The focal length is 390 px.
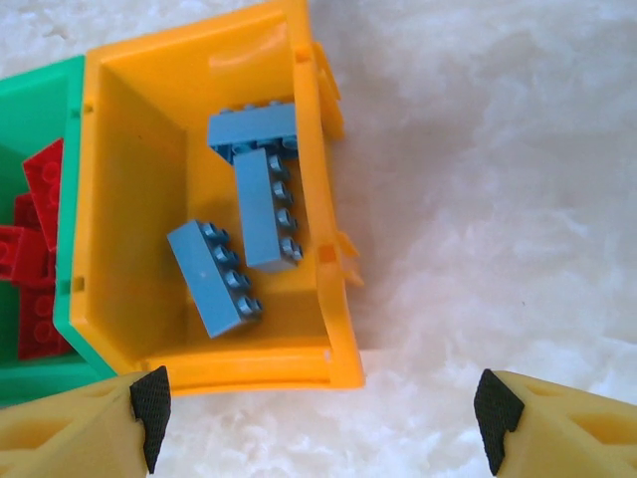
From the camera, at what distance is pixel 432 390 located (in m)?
0.202

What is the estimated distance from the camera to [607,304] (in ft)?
0.621

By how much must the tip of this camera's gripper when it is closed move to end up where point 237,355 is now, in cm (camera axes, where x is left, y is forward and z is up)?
(3.9, 9.2, -1.8)

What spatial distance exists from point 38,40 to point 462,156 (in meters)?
0.363

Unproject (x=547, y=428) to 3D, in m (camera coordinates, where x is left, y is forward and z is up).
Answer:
(-0.040, 0.067, -0.032)

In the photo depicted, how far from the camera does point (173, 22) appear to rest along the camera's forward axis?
297 mm

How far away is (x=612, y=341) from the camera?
18.6 cm

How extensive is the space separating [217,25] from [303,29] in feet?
0.146

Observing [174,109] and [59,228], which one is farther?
[174,109]

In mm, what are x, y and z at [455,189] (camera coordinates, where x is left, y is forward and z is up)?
(-76, 219, 30)

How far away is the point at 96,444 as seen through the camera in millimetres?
68

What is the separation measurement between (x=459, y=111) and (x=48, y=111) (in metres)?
0.243

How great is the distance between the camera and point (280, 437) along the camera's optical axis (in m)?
0.217

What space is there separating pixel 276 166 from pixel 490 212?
0.120 m

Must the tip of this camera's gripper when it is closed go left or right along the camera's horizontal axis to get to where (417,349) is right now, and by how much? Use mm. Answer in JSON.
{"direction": "right", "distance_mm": 52}

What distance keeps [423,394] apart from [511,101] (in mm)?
169

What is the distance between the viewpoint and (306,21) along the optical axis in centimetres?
17.3

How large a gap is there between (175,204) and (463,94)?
18.6 cm

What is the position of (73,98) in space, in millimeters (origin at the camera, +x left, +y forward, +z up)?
(126, 199, 75)

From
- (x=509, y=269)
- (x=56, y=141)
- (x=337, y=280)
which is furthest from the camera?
(x=56, y=141)

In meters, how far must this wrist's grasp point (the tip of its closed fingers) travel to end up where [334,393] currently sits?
0.130

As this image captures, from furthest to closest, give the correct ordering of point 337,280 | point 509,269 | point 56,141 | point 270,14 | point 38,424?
point 56,141
point 509,269
point 270,14
point 337,280
point 38,424

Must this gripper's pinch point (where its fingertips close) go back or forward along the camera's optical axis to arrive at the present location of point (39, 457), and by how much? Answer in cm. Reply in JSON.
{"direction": "back", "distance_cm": 3.6}

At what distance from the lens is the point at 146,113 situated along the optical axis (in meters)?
0.226

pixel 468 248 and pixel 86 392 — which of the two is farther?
pixel 468 248

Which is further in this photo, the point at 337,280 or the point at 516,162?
the point at 516,162

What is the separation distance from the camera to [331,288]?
149 mm
